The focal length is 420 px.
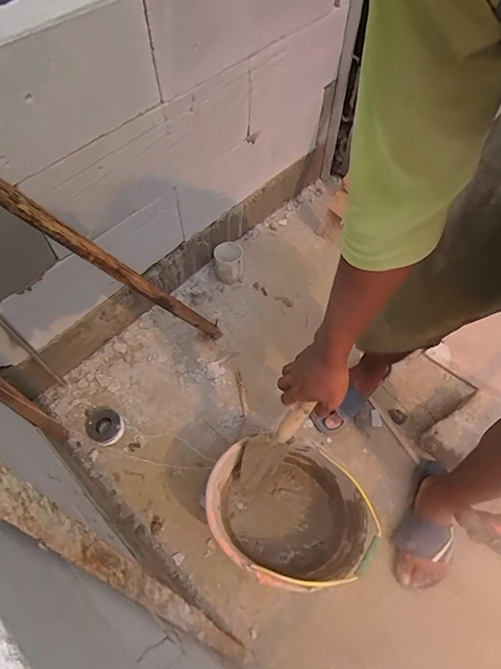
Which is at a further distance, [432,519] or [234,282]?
[234,282]

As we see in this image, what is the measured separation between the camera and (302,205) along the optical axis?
5.289 ft

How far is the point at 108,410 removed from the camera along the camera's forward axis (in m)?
1.13

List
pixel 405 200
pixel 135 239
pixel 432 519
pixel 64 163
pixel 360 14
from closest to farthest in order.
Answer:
pixel 405 200 → pixel 64 163 → pixel 432 519 → pixel 135 239 → pixel 360 14

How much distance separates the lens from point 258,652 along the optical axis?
883mm

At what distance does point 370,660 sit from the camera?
0.90 meters

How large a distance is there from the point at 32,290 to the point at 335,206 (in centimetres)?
96.1

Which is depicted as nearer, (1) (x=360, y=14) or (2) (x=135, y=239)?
(2) (x=135, y=239)

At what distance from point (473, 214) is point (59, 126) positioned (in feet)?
2.90

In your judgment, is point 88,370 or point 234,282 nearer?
point 88,370

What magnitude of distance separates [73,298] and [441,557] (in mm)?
1061

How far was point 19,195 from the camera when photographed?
648 millimetres

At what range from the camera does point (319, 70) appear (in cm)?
122.6

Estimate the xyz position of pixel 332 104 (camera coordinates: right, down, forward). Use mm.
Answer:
(271, -760, 1375)

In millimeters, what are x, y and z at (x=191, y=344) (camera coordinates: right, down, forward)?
(-179, 32, 1264)

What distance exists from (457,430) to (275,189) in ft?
3.17

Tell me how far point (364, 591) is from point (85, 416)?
2.714 ft

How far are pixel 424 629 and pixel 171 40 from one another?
1.35 metres

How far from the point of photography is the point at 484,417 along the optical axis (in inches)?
41.42

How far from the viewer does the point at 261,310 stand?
1336mm

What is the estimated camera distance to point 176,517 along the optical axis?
1.02m

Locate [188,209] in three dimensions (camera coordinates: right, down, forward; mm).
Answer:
(-172, -349, 1160)

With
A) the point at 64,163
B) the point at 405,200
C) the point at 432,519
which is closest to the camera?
the point at 405,200
